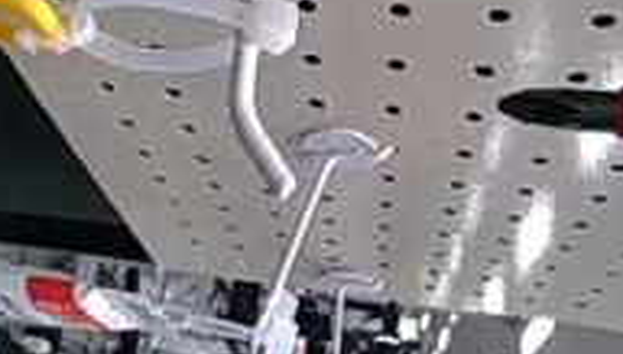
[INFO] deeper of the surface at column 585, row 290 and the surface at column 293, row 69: surface at column 585, row 290
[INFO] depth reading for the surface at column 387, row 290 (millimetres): 478
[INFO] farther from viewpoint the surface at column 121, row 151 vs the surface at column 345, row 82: surface at column 121, row 151
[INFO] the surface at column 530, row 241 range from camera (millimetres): 368
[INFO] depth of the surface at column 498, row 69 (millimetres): 238
